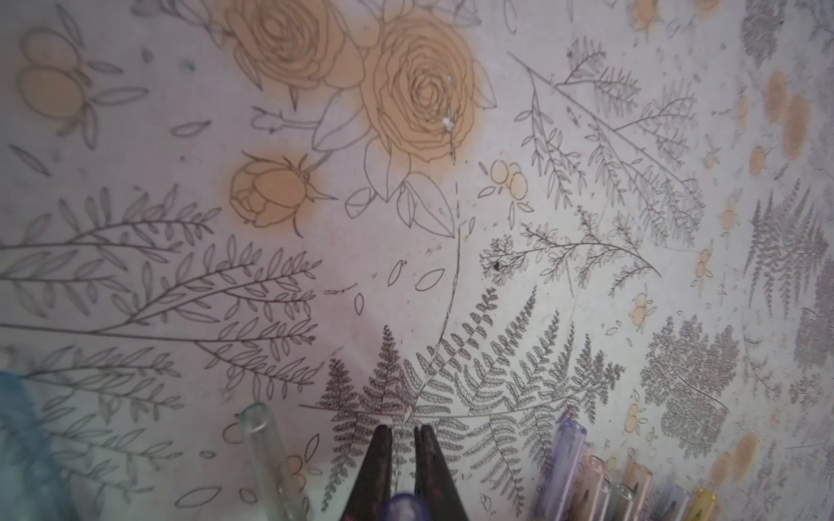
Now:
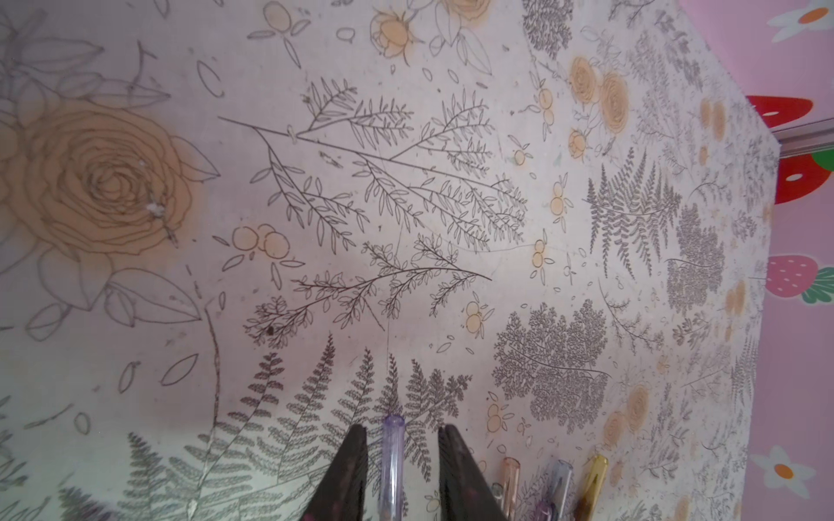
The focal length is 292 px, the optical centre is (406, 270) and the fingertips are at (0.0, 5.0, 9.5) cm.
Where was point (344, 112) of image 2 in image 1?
[592, 74]
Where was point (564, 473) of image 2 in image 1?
[679, 498]
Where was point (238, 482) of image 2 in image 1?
[443, 402]
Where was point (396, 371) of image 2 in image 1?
[572, 341]
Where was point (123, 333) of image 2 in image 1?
[402, 231]
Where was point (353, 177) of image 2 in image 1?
[585, 139]
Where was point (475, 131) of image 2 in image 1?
[682, 123]
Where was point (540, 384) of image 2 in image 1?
[674, 398]
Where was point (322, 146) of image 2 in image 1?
[570, 102]
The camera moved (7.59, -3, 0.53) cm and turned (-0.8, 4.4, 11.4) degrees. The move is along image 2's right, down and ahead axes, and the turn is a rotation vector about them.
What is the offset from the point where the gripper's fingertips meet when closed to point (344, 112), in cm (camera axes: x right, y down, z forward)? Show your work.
Match in image 1: (592, 74)
Lens distortion: small
Corrected for the turn = (592, 74) rotated by (0.8, -4.4, -11.4) degrees = (523, 46)
Parallax in x = 523 − 344 = 179 px
Pixels from centre = 523 − 406 = 117 px
Depth = (focal length × move right − pixels from centre × move ahead) ÷ parallax = (292 × 7.59 − 117 × 0.53) ÷ 179 = (2216.28 − 62.01) ÷ 179 = 2154.27 ÷ 179 = 12.0 cm
Right of the camera ≈ -2.6 cm
Down from the camera ≈ -6.0 cm
Offset = (right, down, depth) − fingertips = (-2.6, -6.0, 12.0) − (0.0, 5.0, 9.5) = (-2.6, -11.0, 2.5) cm
If I closed now, would that point be between the fingertips? no
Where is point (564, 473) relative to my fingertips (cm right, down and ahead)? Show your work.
Match in image 1: (679, 498)
Lens distortion: small
Corrected for the turn = (679, 498) rotated by (0.8, -4.4, -11.4) degrees = (673, 425)
Parallax in x = 673 − 564 = 109 px
Pixels from centre = 673 − 406 = 267 px
Depth = (focal length × move right − pixels from centre × move ahead) ÷ parallax = (292 × 7.59 − 267 × 0.53) ÷ 109 = (2216.28 − 141.51) ÷ 109 = 2074.77 ÷ 109 = 19.0 cm
Right of the camera ≈ 10.3 cm
Down from the camera ≈ 12.4 cm
Offset = (right, down, depth) − fingertips = (10.3, 12.4, 19.0) − (0.0, 5.0, 9.5) = (10.3, 7.4, 9.5) cm
If I closed now, would that point be between the fingertips? no
